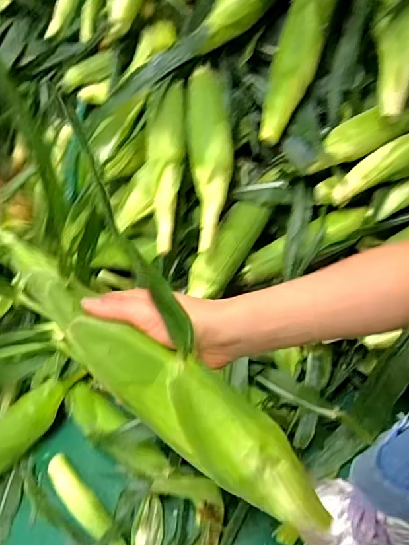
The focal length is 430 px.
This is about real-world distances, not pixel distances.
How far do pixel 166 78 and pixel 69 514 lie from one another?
64.6 centimetres

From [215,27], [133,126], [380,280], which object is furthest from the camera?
[133,126]

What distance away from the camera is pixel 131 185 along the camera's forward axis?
673 millimetres

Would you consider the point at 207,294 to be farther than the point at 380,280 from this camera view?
Yes

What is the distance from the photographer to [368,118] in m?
0.591

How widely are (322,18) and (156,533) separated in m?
0.752

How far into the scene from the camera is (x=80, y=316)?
1.062 ft

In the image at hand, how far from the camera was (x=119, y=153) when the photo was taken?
0.680 meters

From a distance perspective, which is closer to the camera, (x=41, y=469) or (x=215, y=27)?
(x=215, y=27)

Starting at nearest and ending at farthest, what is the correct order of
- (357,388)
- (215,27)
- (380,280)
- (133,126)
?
(380,280) → (215,27) → (133,126) → (357,388)

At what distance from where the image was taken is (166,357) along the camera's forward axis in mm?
322

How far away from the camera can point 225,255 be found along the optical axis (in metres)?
0.605

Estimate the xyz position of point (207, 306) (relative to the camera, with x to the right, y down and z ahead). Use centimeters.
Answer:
(0.3, 2.8, 34.6)

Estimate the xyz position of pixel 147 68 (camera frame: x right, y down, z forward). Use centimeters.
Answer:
(-8.0, -28.9, 61.5)

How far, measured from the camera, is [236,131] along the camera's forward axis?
639 mm

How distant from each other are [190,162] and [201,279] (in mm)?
169

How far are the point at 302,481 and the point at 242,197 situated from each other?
39.6 centimetres

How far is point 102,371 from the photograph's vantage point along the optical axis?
0.318 metres

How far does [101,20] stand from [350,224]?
0.517 m

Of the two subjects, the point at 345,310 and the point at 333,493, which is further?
the point at 333,493

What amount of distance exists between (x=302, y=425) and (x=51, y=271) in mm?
451

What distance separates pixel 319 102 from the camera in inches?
24.65

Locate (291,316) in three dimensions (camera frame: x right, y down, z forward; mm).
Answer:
(72, 37, 355)
